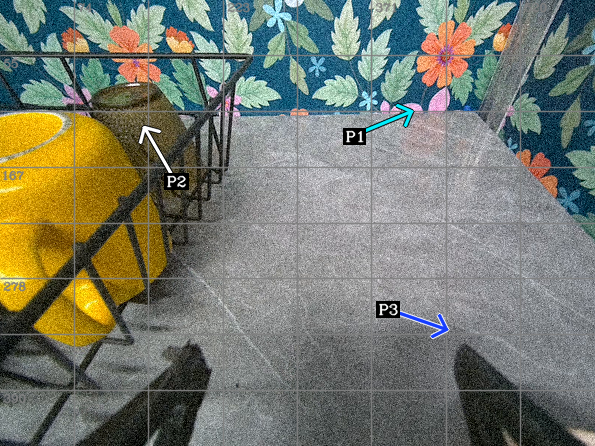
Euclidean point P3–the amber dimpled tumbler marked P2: 27.7 cm.
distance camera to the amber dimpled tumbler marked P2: 21.8 cm.
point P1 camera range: 42.9 cm.
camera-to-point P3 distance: 17.2 cm.
